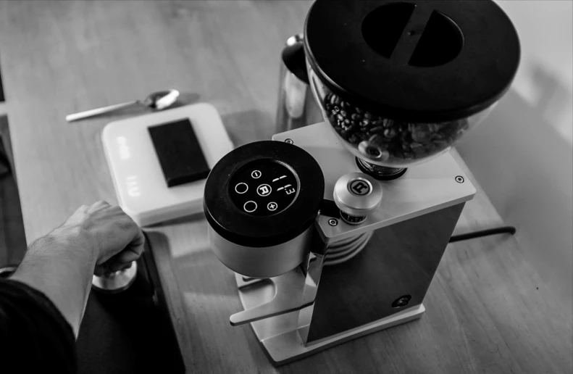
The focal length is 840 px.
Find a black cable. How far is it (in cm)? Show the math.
Location: (483, 233)
Edge pixels: (450, 238), (514, 228)
Size in pixels = √((514 - 450)² + (238 - 228)²) = 65 px
Real size ≈ 6.6 cm
Distance from the camera = focal length × real size / size in pixels = 840 × 6.6 / 65 = 85.3 cm
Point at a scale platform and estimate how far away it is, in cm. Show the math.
Location: (146, 164)
Edge pixels: (119, 201), (216, 110)
Size in pixels = √((216 - 119)² + (201 - 110)²) = 133 px
Real size ≈ 13.6 cm
Distance from the camera = focal length × real size / size in pixels = 840 × 13.6 / 133 = 85.9 cm
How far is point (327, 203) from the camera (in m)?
0.65
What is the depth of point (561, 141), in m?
0.87
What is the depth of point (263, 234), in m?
0.62
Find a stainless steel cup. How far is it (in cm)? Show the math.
Location: (295, 89)
Edge pixels: (293, 35), (297, 127)
Size in pixels = √((297 - 293)² + (127 - 35)²) = 92 px
Real size ≈ 9.4 cm
Distance from the camera = focal length × real size / size in pixels = 840 × 9.4 / 92 = 85.8 cm
